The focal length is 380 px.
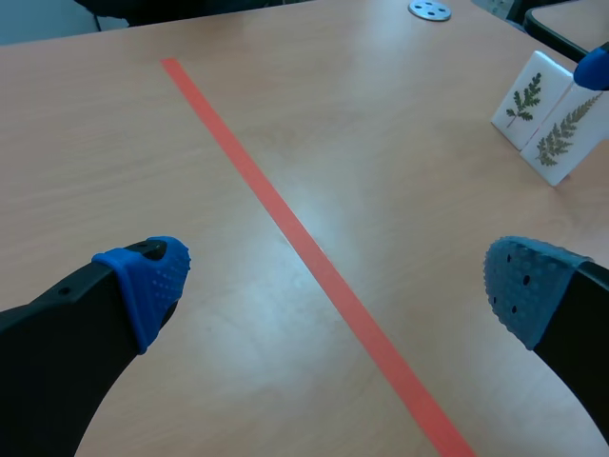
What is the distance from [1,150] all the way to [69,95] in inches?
3.67

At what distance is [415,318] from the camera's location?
28.6cm

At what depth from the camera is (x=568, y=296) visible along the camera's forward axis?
0.078m

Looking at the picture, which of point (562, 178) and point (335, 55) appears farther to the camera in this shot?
point (335, 55)

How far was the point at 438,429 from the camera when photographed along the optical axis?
24.2cm

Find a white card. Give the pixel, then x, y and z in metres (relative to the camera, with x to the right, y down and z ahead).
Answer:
[522,99], at (0.247, -0.157, 0.425)

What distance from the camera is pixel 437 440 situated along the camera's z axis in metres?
0.238

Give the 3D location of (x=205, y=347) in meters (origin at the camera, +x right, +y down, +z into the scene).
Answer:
(-0.070, 0.077, 0.256)

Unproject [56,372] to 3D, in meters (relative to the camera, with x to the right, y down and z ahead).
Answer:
(-0.047, 0.026, 0.069)

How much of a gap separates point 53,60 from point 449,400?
528 millimetres

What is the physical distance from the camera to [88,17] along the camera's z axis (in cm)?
90.4

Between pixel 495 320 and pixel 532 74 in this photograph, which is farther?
pixel 532 74

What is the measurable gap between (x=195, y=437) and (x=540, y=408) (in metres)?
0.232

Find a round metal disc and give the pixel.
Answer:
(430, 10)

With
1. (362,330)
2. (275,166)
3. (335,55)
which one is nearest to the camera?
(362,330)

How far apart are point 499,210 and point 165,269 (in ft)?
1.166

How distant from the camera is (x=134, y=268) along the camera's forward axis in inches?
3.46

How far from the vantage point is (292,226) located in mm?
325

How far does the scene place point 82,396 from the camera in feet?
0.249
